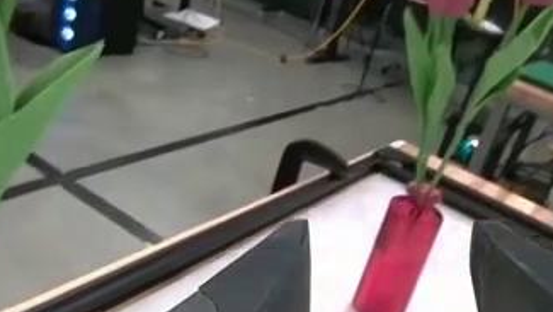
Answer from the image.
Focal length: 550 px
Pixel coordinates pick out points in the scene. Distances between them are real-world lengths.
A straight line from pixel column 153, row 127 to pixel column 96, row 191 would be 0.71 m long.
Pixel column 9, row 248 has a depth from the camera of 1.79 m.
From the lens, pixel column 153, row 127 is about 2.84 m away.
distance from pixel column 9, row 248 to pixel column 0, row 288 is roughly 0.19 m
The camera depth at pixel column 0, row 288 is 1.63 m.
